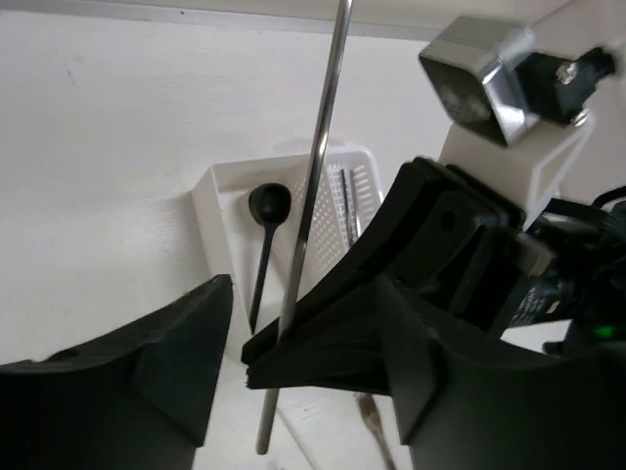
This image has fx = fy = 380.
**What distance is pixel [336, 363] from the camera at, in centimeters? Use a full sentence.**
The camera sees pixel [336, 363] at a depth of 17.4 cm.

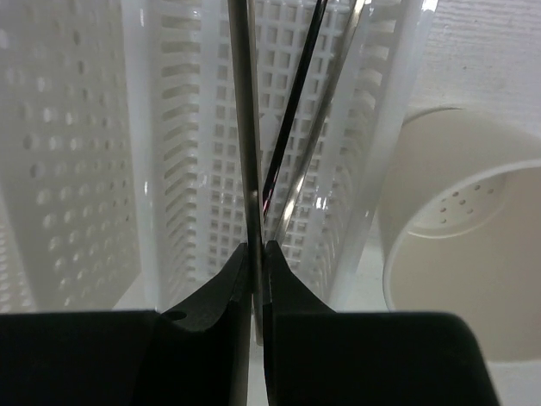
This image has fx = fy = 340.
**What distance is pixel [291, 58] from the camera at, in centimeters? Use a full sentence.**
The camera sees pixel [291, 58] at a depth of 15.7 cm.

